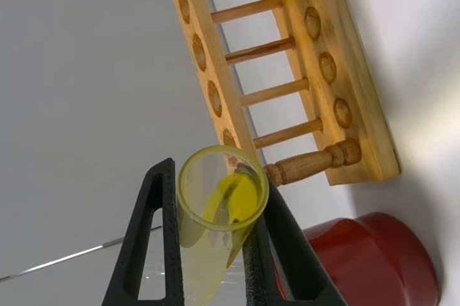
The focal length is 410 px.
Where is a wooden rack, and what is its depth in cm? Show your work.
Pixel: (319, 43)
Endpoints: (204, 95), (360, 44)
Size in the image = sqrt((360 - 204)^2 + (95 - 44)^2) = 164 px
Physical size ≈ 9.3 cm
Distance = focal length * physical size / size in the image = 410 * 9.3 / 164 = 23.3 cm
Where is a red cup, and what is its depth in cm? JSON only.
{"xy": [369, 250], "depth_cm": 23.4}
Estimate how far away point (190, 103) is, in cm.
44.4
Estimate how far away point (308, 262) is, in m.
0.090
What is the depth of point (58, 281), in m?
0.421
